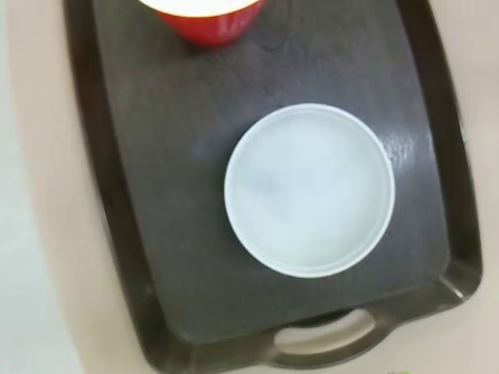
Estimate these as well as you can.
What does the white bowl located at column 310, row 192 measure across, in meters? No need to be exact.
0.12 m
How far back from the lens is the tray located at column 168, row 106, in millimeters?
306 mm
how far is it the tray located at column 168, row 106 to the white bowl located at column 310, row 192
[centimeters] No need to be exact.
13 cm
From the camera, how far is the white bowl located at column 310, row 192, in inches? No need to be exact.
12 in
